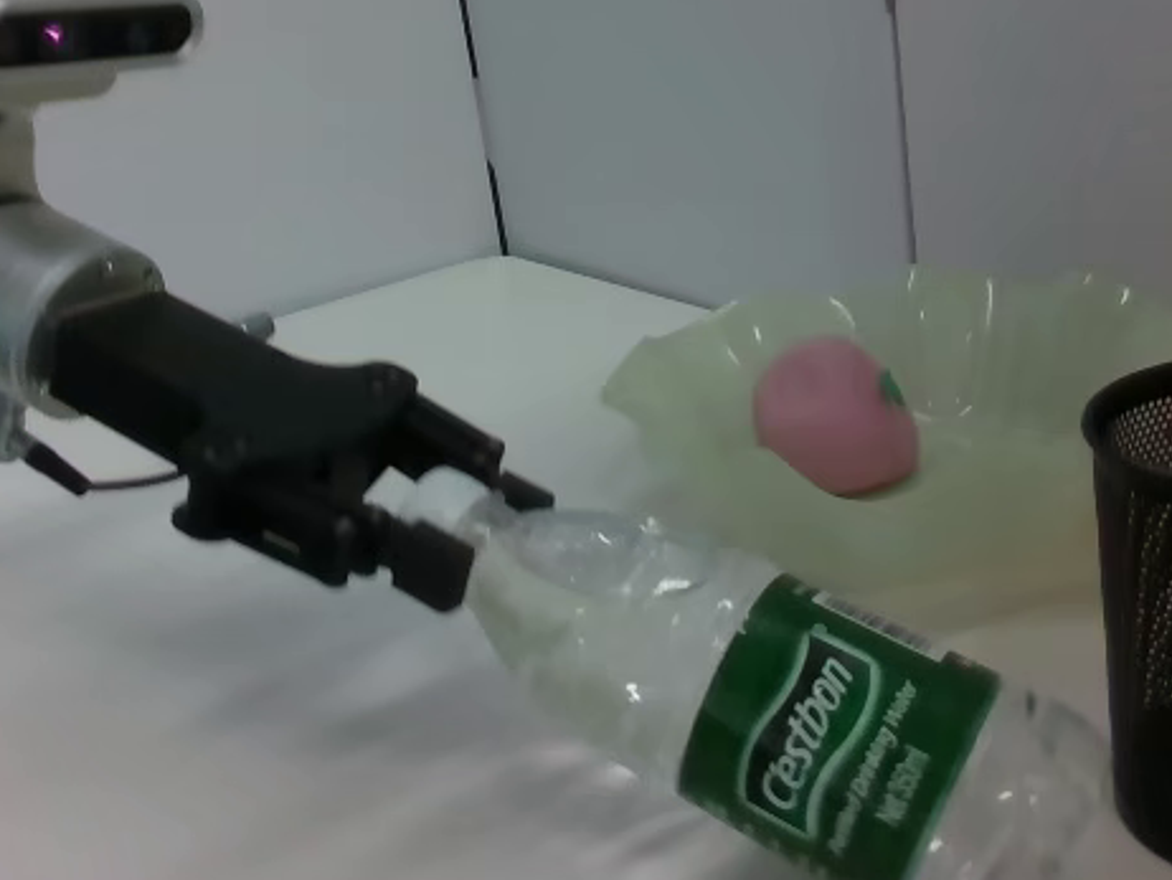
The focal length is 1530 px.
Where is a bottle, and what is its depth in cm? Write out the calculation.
Pixel: (871, 754)
Opposite edges: (474, 567), (1067, 856)
Apparent span = sqrt((1067 - 474)**2 + (856 - 567)**2) = 660 px
Real span ~ 15.1 cm
Depth = focal length * real span / apparent span = 1530 * 15.1 / 660 = 35.0 cm
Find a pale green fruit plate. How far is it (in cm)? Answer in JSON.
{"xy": [1000, 361], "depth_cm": 63.8}
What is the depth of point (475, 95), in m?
1.02
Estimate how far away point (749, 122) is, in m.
0.77
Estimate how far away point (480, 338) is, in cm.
86.9
